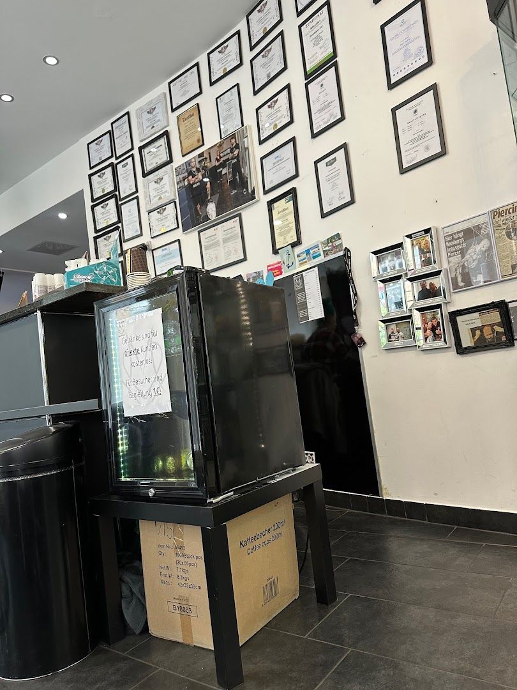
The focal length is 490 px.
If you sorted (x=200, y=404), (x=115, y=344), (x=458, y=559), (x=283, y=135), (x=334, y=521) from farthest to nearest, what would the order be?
(x=283, y=135) → (x=334, y=521) → (x=458, y=559) → (x=115, y=344) → (x=200, y=404)

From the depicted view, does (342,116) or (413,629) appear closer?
(413,629)

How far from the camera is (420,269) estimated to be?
246 centimetres

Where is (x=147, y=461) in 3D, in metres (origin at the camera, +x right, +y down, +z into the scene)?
(-0.35, 0.36, 1.55)

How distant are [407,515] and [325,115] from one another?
2315 millimetres

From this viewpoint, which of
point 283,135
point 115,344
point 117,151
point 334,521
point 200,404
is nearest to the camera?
point 200,404

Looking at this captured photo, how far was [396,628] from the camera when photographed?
1.51 metres

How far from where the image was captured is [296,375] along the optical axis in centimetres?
325

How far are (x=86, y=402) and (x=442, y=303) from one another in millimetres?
1697

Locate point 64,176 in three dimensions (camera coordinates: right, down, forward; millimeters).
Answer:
(-1985, -1718, 5043)

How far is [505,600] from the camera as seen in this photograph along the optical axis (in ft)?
5.28

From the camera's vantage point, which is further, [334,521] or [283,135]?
[283,135]

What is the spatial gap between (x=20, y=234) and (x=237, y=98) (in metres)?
3.71

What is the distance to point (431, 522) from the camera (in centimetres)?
248

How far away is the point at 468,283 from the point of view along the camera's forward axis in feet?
7.58

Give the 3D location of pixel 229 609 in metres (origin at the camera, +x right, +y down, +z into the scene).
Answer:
(-0.08, 0.71, 1.33)

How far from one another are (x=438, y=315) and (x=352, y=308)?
0.53m

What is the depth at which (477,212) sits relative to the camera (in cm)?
228

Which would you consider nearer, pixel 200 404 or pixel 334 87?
pixel 200 404

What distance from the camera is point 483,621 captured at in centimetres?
149

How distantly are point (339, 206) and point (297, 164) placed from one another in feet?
1.56

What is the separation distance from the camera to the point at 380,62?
2.66 m

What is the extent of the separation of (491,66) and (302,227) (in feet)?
4.19
